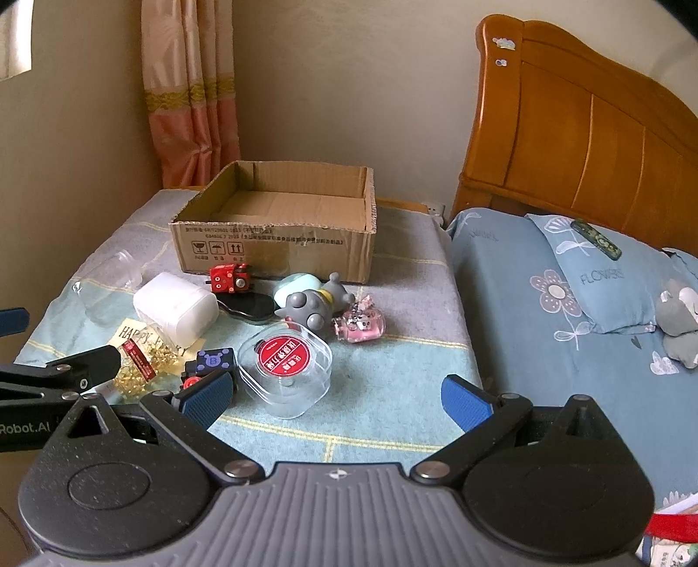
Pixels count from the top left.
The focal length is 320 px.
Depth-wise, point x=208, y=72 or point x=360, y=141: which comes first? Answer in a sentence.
Of point x=208, y=72 and point x=360, y=141, the camera is closer to point x=208, y=72.
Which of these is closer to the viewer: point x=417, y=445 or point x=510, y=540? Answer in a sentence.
In the depth comparison of point x=417, y=445 and point x=510, y=540, the closer one is point x=510, y=540.
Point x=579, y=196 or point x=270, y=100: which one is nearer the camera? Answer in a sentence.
Looking at point x=579, y=196 and point x=270, y=100, what sits nearer the lens is point x=579, y=196.
